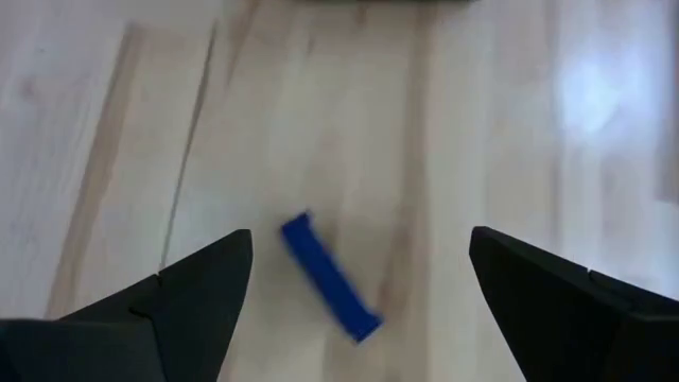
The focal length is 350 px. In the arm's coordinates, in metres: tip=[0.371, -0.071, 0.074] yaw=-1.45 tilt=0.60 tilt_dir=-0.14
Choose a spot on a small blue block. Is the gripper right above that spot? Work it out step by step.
Small blue block: pixel (330, 278)
Going straight down, the gripper lands at: (333, 256)
Error right in the image ≈ -0.002 m
Error up in the image ≈ -0.011 m
Image right, in the arm's axes = (cos(yaw), sin(yaw)) = (cos(-1.45), sin(-1.45)) = (0.121, -0.993)
Image up, in the arm's axes = (-sin(yaw), cos(yaw)) = (0.993, 0.121)
Move = error right × image right + error up × image up = -0.002 × (0.121, -0.993) + (-0.011) × (0.993, 0.121) = (-0.011, 0.001) m
Target = tip + move = (0.371, -0.071) + (-0.011, 0.001) = (0.360, -0.070) m
Length of the move = √((-0.011)² + 0.001²) = 0.011 m
Lined up (within 0.02 m)? 0.011 < 0.02, so yes
